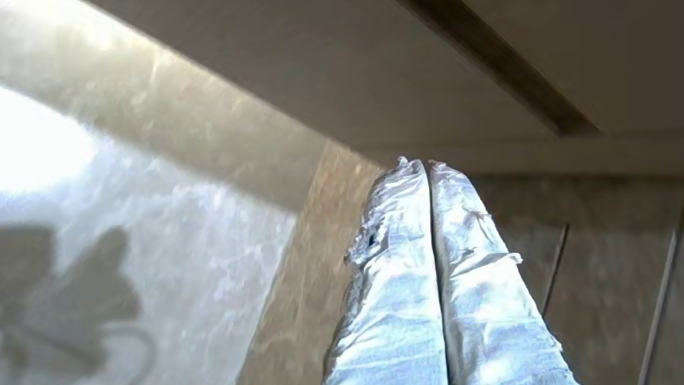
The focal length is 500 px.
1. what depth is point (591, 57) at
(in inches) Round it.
Around 9 in.
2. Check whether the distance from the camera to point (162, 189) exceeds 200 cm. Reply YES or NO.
NO.
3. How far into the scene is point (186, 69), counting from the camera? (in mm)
Around 684 mm.
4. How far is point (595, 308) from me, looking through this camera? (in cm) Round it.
Around 35 cm.
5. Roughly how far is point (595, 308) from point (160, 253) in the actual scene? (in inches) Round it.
Around 21 in.
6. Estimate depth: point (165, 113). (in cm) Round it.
Around 67 cm.
